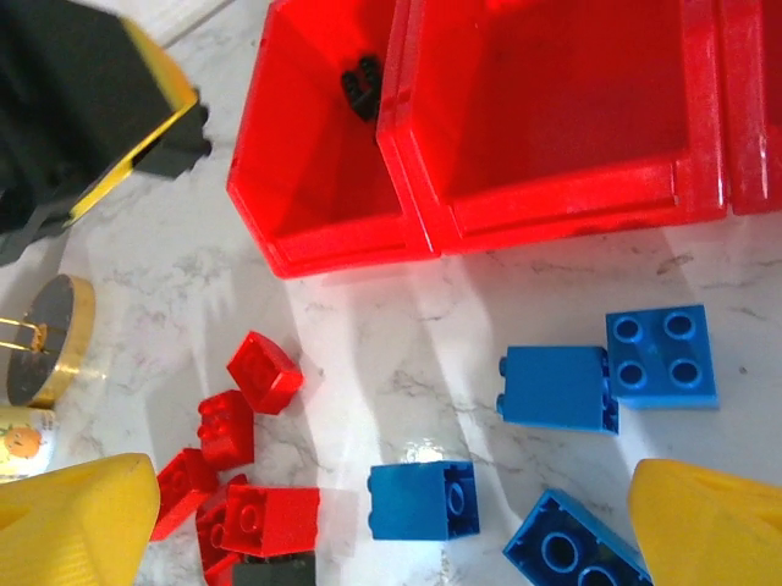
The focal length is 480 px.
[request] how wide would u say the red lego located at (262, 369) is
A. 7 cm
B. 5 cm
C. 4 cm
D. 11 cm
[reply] C
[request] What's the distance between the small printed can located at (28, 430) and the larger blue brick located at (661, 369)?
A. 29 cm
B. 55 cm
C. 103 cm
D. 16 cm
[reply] B
